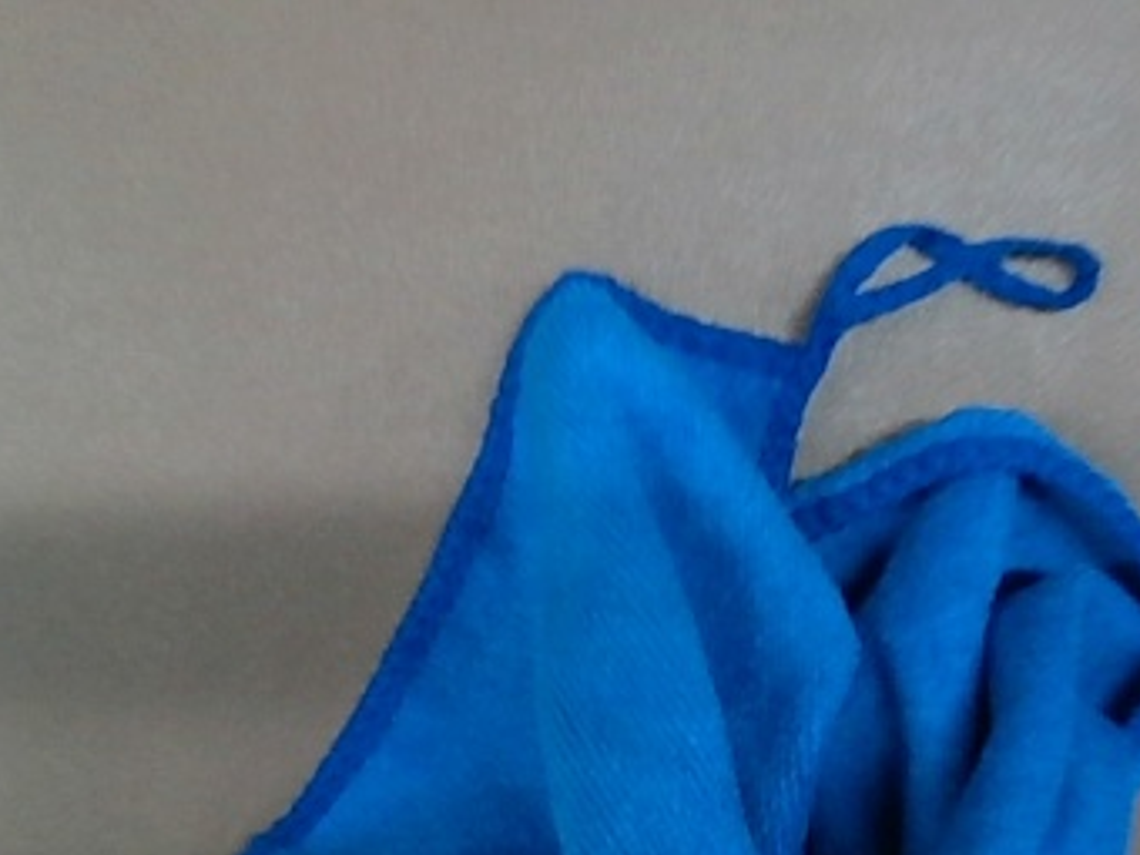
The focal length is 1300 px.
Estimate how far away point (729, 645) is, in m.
0.165
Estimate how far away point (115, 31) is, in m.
0.183
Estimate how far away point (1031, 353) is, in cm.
19.8
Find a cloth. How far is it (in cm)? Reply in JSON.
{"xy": [725, 756], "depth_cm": 15.0}
